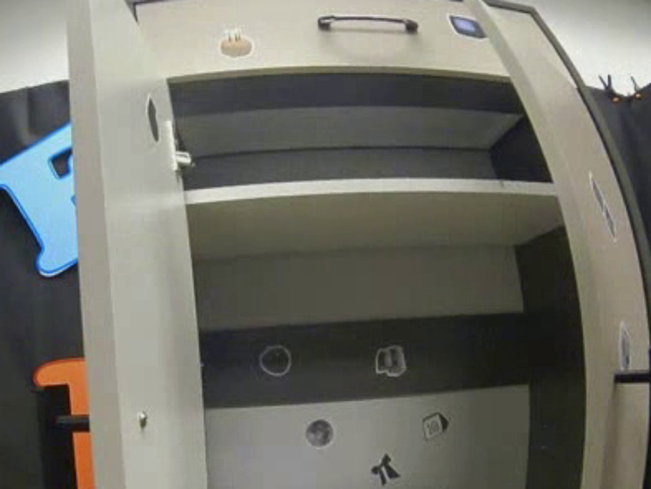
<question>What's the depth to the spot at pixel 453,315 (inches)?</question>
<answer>about 30.0 inches</answer>
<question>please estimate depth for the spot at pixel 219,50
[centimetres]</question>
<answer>about 50.7 centimetres</answer>
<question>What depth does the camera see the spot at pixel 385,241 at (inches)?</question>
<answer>about 28.0 inches</answer>
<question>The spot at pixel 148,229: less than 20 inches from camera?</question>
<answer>yes</answer>
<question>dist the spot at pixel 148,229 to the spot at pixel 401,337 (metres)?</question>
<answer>about 0.519 metres</answer>
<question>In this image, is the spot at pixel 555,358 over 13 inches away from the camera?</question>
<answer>yes</answer>
